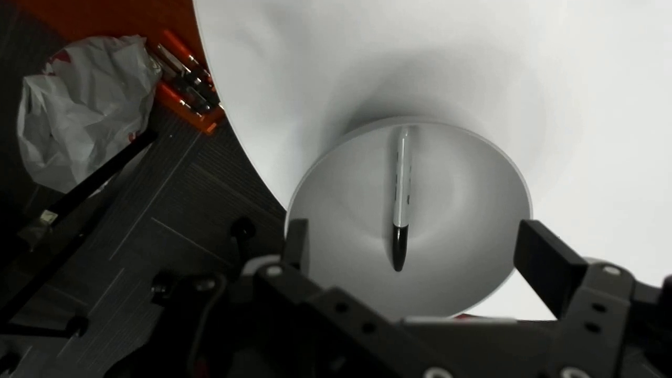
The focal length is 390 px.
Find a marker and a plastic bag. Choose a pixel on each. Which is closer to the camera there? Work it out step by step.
Marker: at (402, 190), depth ≈ 31.6 cm
Plastic bag: at (85, 106), depth ≈ 78.1 cm
Comparison: 31.6 < 78.1
Answer: marker
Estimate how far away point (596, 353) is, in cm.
7.5
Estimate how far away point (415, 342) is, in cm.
7.8
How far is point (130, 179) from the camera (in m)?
1.129
